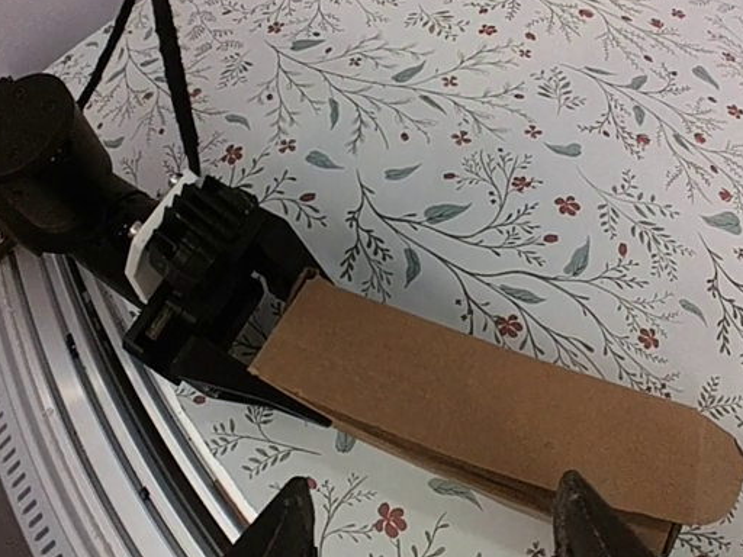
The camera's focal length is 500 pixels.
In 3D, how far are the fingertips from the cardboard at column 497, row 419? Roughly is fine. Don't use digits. Eighty millimetres.
